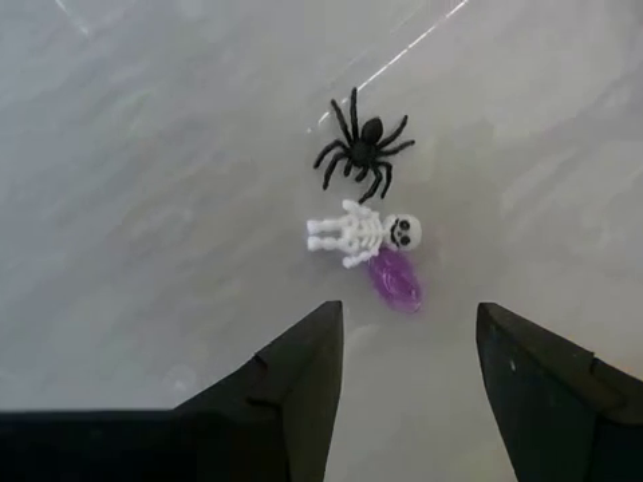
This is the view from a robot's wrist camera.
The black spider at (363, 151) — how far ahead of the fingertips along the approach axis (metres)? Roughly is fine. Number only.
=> 0.04
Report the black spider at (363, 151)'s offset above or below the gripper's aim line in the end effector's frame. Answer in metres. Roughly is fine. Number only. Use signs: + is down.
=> -0.04
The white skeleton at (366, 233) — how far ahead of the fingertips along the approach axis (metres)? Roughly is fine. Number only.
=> 0.03
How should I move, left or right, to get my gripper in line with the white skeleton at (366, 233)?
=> left
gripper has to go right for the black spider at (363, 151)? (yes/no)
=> No
